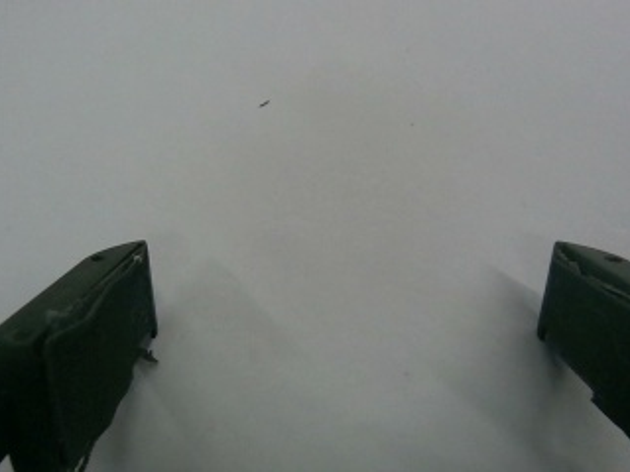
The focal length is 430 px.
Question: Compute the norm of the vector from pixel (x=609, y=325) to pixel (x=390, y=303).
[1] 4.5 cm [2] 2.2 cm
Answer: 1

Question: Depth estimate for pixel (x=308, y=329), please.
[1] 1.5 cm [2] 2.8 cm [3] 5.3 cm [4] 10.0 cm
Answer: 4

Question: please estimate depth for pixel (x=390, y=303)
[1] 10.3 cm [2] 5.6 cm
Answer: 1

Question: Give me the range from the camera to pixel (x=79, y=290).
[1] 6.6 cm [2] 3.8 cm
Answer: 1

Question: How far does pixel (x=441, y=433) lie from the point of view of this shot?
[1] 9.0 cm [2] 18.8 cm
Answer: 1

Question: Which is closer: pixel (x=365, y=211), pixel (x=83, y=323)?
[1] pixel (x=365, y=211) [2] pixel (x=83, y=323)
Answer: 2

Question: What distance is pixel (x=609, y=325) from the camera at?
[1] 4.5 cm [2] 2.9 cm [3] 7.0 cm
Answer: 3

